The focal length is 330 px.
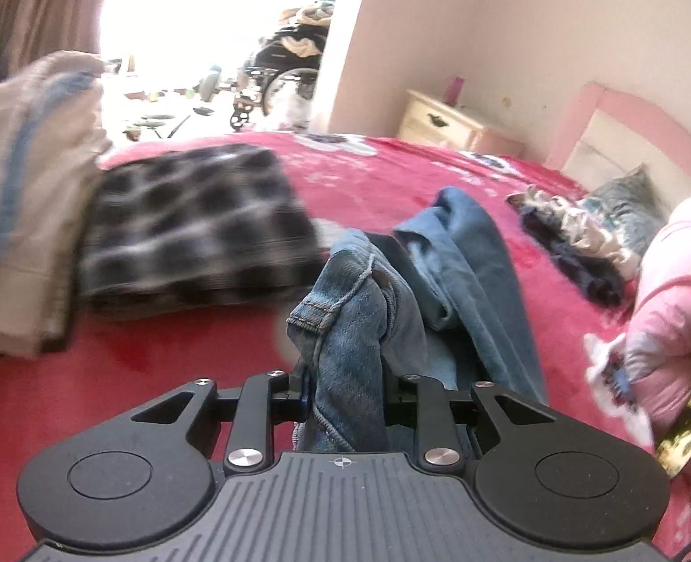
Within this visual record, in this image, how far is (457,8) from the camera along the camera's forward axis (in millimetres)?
1281

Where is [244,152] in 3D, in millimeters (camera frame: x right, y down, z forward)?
(-121, -154, 365)

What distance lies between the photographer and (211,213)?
0.995ft

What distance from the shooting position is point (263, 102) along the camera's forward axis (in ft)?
5.945

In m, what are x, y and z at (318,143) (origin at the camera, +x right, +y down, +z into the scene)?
(-0.058, -0.295, 0.668)

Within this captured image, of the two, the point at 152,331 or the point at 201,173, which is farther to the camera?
the point at 201,173

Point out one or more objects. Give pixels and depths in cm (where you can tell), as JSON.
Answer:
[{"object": "red bedspread", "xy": [165, 368], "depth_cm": 24.5}, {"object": "jeans", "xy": [454, 266]}, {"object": "folded plaid shirt", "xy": [196, 226], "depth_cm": 28.7}]

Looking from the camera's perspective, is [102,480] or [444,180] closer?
[102,480]

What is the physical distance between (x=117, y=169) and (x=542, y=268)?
69.1cm

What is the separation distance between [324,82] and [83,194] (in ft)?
5.511

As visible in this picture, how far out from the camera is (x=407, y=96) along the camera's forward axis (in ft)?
5.197

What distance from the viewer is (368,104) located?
5.167 ft

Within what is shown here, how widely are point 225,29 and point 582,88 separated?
2066 mm

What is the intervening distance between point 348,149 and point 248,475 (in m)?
0.702

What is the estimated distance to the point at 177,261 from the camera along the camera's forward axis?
26.0 centimetres

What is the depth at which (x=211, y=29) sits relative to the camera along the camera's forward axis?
61.05 inches

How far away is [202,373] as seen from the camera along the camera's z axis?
0.253 m

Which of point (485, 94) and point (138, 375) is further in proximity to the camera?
point (485, 94)
